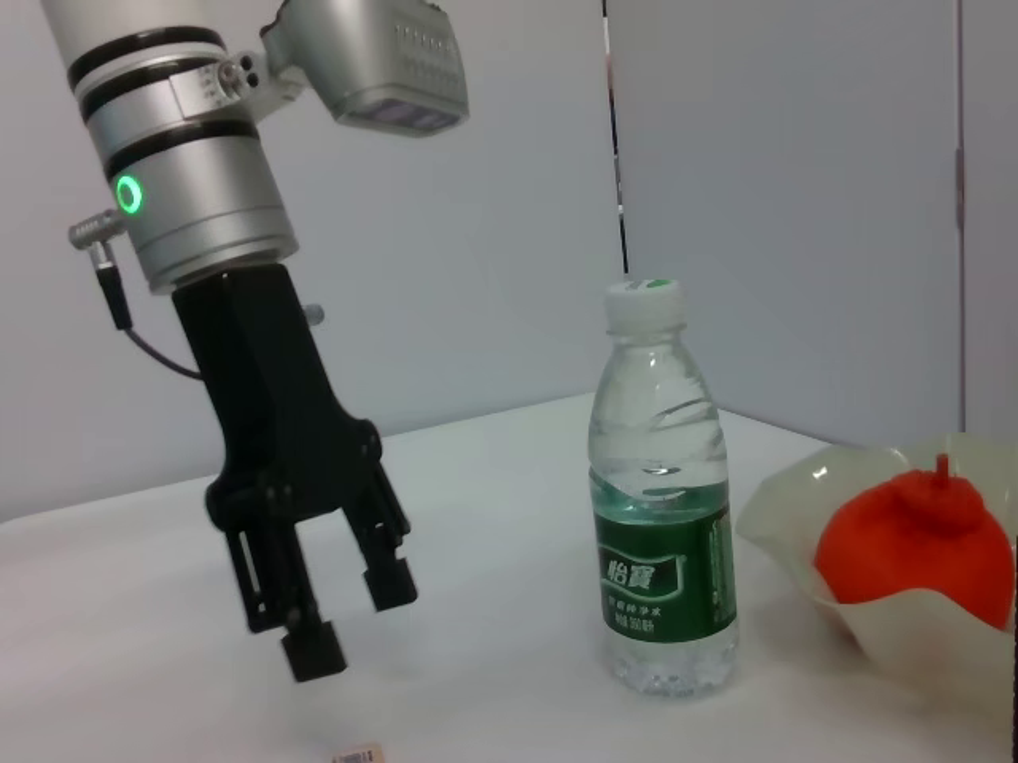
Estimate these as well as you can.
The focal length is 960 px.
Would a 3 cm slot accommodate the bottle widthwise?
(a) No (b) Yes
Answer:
(a) No
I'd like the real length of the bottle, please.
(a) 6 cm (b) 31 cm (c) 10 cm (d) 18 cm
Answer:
(d) 18 cm
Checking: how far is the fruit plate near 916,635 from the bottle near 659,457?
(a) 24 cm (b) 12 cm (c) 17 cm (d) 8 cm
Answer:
(b) 12 cm
